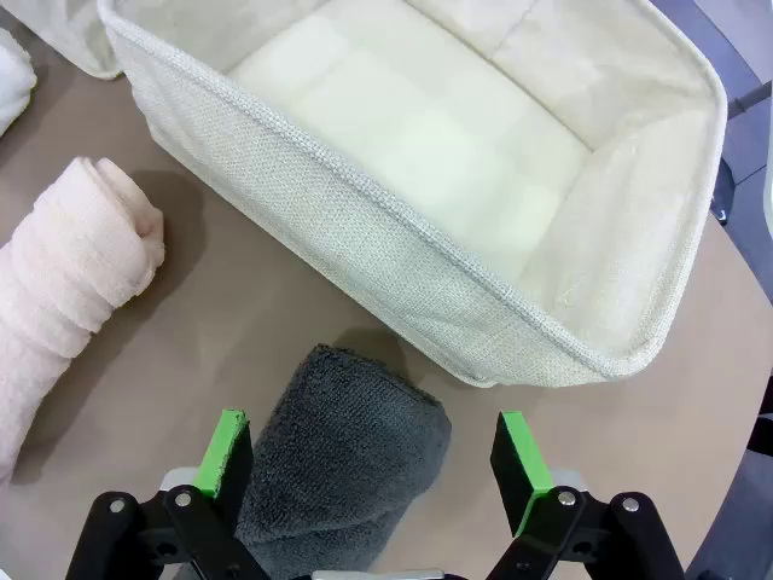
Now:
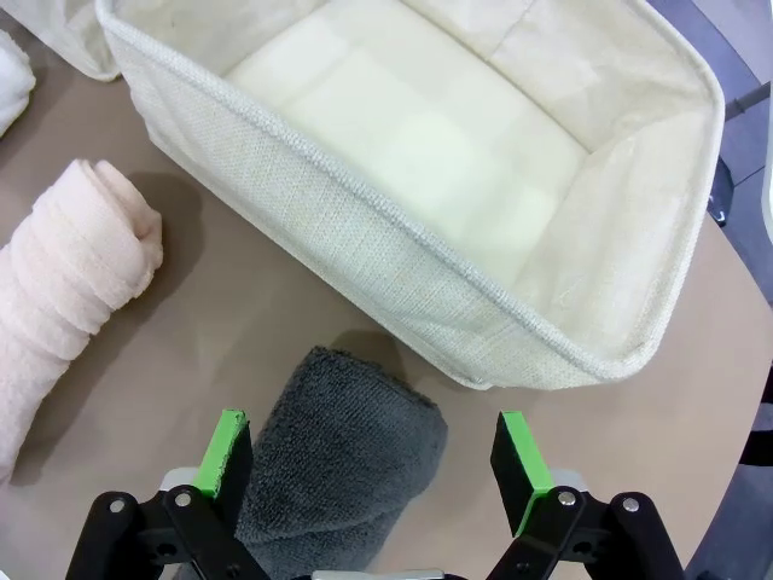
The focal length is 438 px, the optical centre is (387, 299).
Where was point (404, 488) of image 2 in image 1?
[407, 487]
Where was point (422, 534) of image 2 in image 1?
[424, 534]
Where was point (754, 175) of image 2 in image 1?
[755, 174]
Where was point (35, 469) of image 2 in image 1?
[36, 468]
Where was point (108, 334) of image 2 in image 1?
[109, 332]
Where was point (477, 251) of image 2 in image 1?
[480, 250]
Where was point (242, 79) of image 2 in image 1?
[244, 77]
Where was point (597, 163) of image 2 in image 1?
[599, 162]
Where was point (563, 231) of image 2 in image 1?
[566, 229]
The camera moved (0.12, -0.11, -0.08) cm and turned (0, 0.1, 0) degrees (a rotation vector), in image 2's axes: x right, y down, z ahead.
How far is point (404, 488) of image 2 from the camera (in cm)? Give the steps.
Same point in image 1: (407, 487)
Lens distortion: too large to triangulate
Depth ≈ 17.4 cm
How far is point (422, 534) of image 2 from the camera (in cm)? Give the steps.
Same point in image 1: (424, 534)
Lens distortion: too large to triangulate
Depth ≈ 24.2 cm
